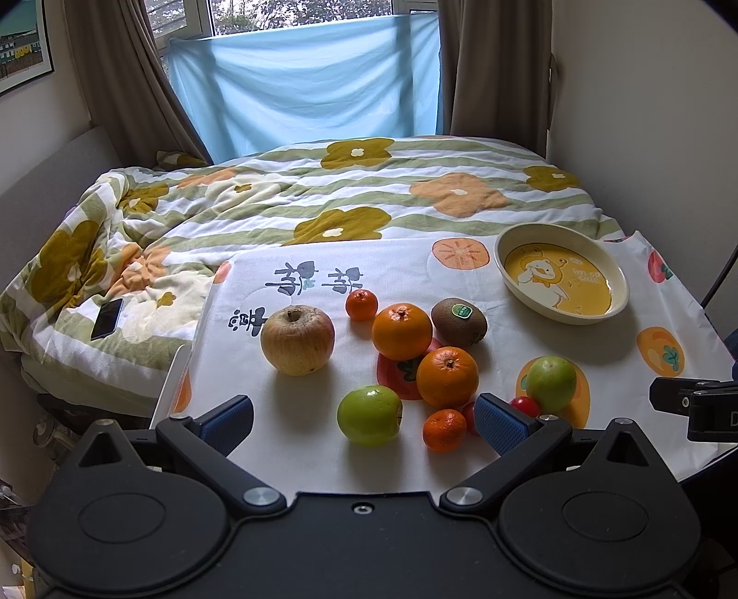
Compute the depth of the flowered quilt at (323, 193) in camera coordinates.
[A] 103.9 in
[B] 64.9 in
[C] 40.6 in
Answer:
[C] 40.6 in
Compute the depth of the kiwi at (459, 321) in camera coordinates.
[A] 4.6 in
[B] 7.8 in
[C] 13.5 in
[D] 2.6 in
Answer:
[C] 13.5 in
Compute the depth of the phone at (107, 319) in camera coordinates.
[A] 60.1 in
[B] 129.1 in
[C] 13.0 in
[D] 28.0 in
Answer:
[D] 28.0 in
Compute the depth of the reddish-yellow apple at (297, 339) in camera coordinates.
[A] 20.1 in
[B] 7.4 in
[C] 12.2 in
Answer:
[C] 12.2 in
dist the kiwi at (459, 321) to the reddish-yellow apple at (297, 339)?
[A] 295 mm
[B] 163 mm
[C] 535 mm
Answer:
[B] 163 mm
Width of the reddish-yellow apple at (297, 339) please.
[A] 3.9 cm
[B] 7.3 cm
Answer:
[B] 7.3 cm
